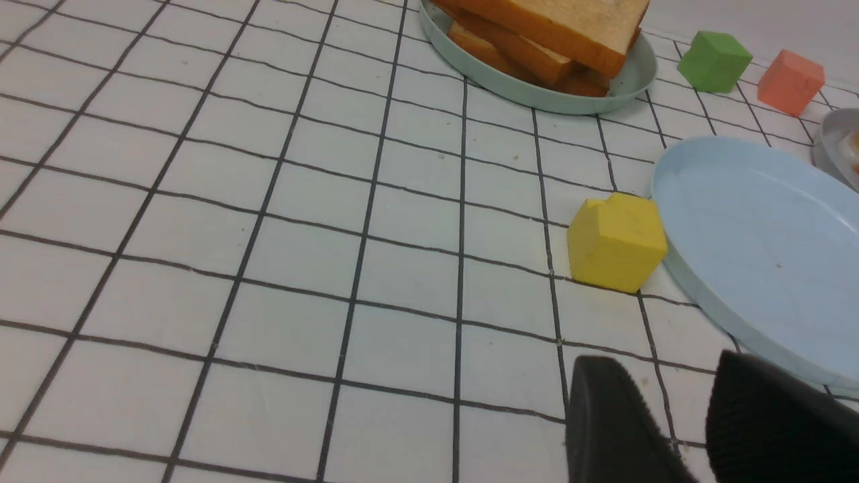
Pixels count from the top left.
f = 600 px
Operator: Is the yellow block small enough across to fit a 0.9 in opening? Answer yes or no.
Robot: No.
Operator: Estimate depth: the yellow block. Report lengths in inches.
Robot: 11.8 in.
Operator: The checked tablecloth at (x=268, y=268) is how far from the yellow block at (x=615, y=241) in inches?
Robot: 6.5 in.
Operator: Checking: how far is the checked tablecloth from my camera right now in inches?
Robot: 10.7 in.
